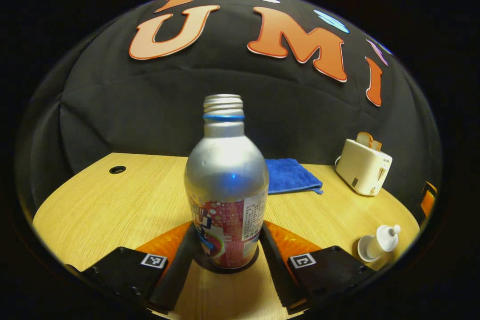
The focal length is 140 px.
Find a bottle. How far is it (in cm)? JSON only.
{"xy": [226, 178], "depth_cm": 8.6}
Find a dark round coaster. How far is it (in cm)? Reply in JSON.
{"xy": [201, 257], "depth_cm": 14.5}
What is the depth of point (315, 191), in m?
0.362
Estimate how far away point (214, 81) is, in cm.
36.9
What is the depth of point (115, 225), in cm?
18.5
